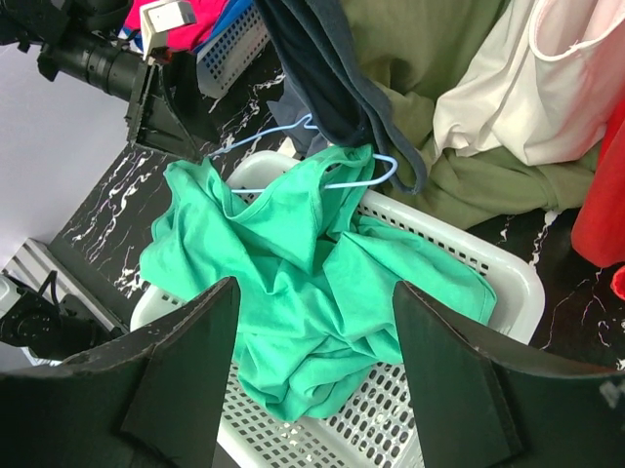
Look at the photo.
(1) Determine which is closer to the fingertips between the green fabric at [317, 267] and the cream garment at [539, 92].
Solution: The cream garment.
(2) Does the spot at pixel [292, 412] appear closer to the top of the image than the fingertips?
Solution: No.
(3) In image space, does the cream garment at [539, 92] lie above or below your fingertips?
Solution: Above.
